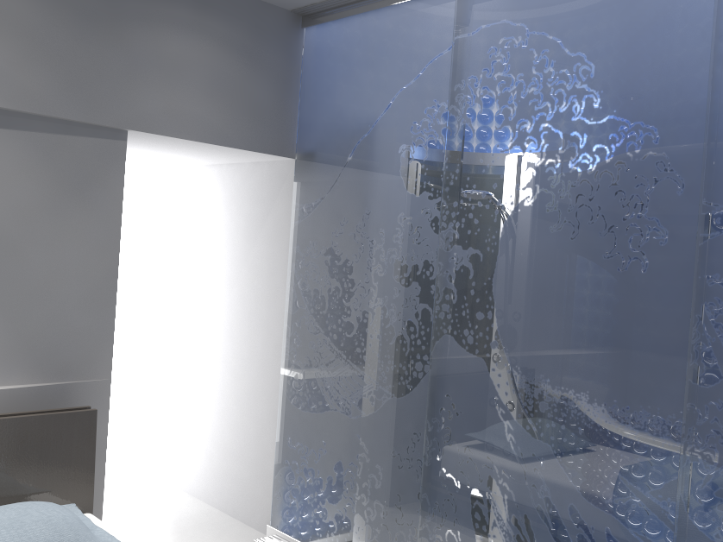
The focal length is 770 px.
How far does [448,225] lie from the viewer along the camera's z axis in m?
3.20

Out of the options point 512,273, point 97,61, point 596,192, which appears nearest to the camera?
point 596,192

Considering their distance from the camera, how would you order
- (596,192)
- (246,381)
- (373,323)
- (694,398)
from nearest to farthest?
(694,398)
(596,192)
(373,323)
(246,381)

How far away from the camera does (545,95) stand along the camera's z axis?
2.88 metres

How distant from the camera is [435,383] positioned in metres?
3.22

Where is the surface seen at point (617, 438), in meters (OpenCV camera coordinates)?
(0.87, 0.57, 2.64)

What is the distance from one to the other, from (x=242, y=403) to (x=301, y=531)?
798 millimetres

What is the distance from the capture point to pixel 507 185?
9.82 ft

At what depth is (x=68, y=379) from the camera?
3216mm

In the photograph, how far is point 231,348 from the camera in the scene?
4356 millimetres

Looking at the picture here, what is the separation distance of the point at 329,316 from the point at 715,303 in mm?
1832

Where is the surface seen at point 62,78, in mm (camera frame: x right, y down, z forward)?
(-1220, -783, 3068)

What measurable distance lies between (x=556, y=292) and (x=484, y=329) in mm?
351

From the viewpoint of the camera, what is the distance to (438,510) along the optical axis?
3.19m

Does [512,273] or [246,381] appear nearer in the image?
[512,273]

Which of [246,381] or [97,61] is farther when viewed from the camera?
[246,381]

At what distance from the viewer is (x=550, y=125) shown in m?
2.86

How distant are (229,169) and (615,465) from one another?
2.72 metres

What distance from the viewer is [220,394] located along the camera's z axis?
14.5ft

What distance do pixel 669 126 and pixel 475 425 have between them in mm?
1327

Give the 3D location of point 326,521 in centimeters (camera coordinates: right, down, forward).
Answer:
(-17, 121, 370)

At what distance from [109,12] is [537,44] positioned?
177cm

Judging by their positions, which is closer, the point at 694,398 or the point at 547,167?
the point at 694,398
